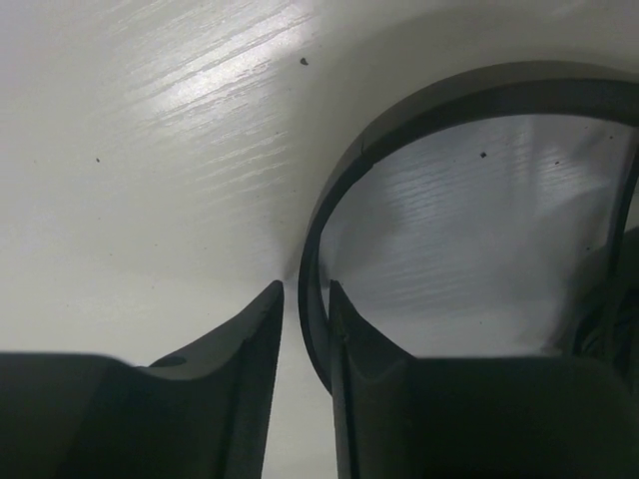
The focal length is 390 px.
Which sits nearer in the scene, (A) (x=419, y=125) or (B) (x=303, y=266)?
(A) (x=419, y=125)

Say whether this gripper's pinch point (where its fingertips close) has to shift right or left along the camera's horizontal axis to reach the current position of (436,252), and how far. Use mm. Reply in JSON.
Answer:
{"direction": "right", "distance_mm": 49}

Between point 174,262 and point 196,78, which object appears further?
point 174,262

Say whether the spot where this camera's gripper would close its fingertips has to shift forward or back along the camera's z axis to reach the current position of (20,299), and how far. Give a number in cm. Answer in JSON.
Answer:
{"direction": "forward", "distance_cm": 2.6}

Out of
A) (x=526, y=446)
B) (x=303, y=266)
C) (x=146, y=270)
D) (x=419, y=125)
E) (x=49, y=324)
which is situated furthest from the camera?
(x=49, y=324)

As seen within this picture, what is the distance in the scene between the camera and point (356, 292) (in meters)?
0.158

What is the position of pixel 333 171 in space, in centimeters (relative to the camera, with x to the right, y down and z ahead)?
(0.5, -2.3, 12.8)

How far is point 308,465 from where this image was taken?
23.8cm

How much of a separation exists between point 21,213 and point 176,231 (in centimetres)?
6.1

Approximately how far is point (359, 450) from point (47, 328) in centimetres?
18.3

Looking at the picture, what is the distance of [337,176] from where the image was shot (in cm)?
12.3

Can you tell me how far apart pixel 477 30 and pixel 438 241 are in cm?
6.8

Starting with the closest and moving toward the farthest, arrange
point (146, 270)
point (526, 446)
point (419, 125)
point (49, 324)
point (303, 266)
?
point (526, 446) < point (419, 125) < point (303, 266) < point (146, 270) < point (49, 324)

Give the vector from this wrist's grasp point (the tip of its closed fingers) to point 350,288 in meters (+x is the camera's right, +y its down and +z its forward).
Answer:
(0.019, 0.002, 0.007)

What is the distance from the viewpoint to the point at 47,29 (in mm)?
112

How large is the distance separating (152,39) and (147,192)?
51 mm

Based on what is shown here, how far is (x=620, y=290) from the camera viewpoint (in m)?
0.138

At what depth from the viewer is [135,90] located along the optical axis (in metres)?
0.120

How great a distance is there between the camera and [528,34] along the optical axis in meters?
0.103

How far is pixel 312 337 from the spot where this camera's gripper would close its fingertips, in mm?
21

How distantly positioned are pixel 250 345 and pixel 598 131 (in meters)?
0.117

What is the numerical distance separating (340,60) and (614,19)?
7.1cm

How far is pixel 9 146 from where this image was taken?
0.437 feet

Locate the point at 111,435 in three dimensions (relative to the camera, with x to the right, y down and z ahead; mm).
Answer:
(-21, 19, 39)

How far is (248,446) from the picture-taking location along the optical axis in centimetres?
9.0

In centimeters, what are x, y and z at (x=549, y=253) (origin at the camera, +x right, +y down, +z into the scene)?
(8.3, 0.4, 14.0)

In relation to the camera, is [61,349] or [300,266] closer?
[300,266]
